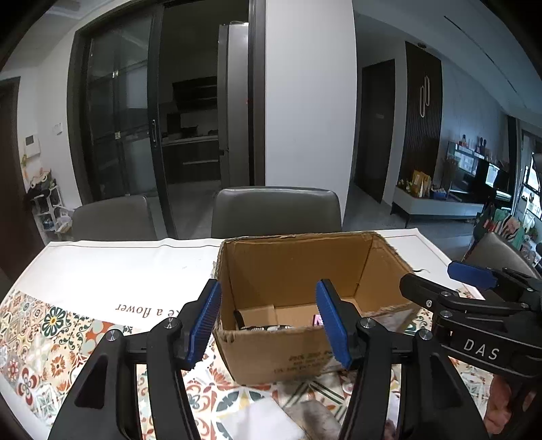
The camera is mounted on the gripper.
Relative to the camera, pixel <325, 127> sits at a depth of 1139 millimetres.
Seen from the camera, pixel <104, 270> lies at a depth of 406 millimetres.
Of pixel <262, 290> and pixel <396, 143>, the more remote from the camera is pixel <396, 143>.
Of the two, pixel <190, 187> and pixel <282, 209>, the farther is pixel <190, 187>.
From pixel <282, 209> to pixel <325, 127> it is 862 millimetres.
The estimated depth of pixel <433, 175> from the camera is 2077 millimetres.
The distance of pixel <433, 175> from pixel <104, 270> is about 3231 millimetres.
